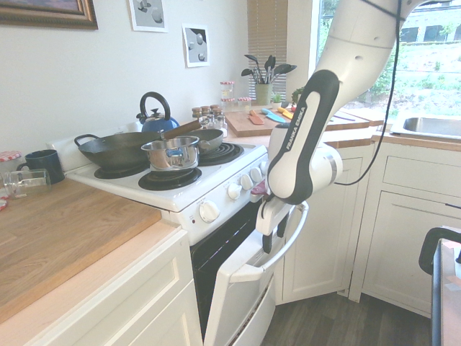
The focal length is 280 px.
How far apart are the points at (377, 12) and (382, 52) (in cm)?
6.2
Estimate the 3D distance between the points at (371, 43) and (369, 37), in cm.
1.0
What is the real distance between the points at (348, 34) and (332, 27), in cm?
4.6
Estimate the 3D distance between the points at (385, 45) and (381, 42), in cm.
1.0
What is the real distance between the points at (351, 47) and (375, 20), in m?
0.05
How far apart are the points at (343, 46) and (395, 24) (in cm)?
7.9
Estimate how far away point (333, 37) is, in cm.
49.2
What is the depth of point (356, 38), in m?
0.46
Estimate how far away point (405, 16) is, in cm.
44.6
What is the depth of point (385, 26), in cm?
44.9
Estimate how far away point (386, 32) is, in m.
0.45
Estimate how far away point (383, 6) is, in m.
0.44
